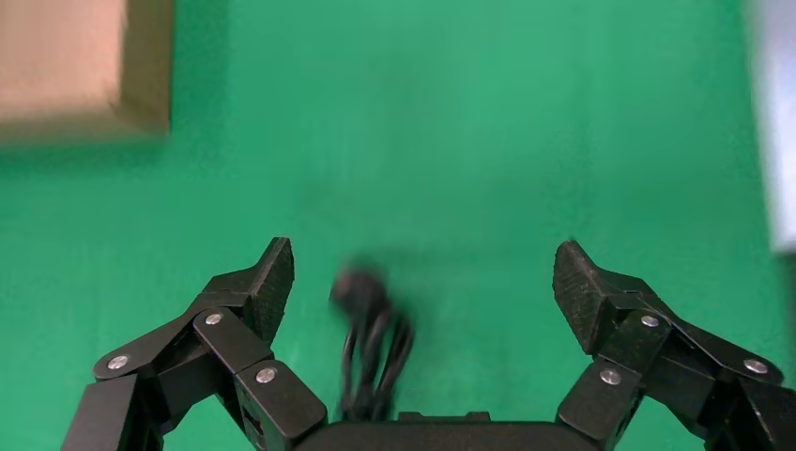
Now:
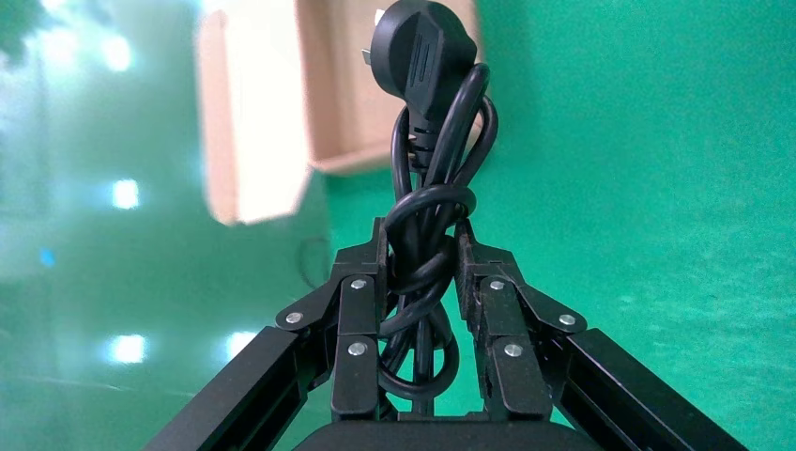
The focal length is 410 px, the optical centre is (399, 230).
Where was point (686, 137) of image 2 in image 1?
[397, 151]
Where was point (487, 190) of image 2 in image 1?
[168, 181]
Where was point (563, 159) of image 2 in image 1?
[264, 155]
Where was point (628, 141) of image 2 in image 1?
[338, 145]
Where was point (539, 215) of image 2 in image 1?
[227, 223]
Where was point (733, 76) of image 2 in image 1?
[449, 90]
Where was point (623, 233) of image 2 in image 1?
[319, 257]
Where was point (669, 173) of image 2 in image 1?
[375, 190]
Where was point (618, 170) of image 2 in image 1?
[322, 178]
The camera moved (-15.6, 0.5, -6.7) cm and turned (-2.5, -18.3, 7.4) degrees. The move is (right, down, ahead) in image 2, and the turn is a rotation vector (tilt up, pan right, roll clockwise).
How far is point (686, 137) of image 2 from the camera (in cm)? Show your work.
In image 1: (397, 151)
Lens distortion: small
Corrected for the turn = (397, 151) rotated by (2.5, 18.3, -7.4) degrees = (520, 120)
Disparity in x = 520 - 686 = -166 px
Pixels from centre = 520 - 399 = 121 px
Depth = (focal length * move right - pixels from centre * move ahead) / disparity = (410 * (-15.6) - 121 * (-6.7)) / (-166) = (-6396 - (-810.7)) / (-166) = -5585.3 / (-166) = 33.6 cm
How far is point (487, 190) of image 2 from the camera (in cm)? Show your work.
In image 1: (168, 181)
Lens distortion: small
Corrected for the turn = (168, 181) rotated by (2.5, 18.3, -7.4) degrees = (313, 188)
Disparity in x = 313 - 487 = -174 px
Pixels from centre = 313 - 399 = -86 px
Depth = (focal length * move right - pixels from centre * move ahead) / disparity = (410 * (-15.6) - (-86) * (-6.7)) / (-174) = (-6396 - 576.2) / (-174) = -6972.2 / (-174) = 40.1 cm
